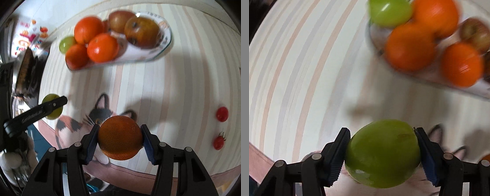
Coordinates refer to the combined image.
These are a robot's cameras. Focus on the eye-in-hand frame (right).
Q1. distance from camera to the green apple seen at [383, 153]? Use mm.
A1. about 78 mm

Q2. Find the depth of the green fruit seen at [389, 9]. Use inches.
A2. about 5.4 in

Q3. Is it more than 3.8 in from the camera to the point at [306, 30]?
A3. yes

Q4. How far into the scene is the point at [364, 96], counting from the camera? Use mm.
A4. about 191 mm

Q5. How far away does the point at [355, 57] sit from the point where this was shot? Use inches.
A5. about 7.8 in

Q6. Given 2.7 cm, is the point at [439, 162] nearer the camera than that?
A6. no

